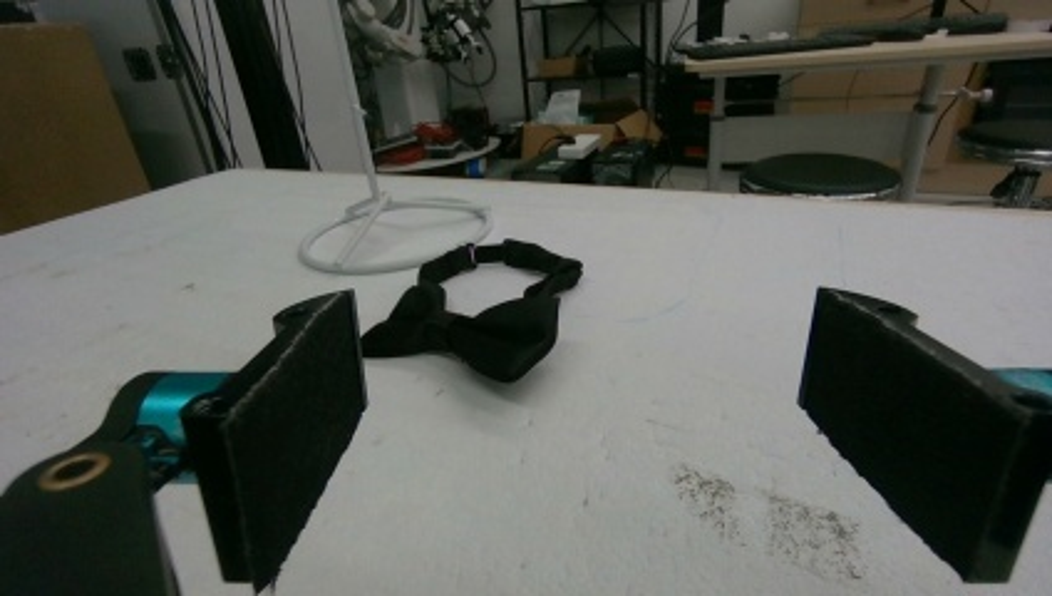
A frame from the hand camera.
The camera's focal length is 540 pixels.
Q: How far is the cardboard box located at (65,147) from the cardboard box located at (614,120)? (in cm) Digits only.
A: 226.3
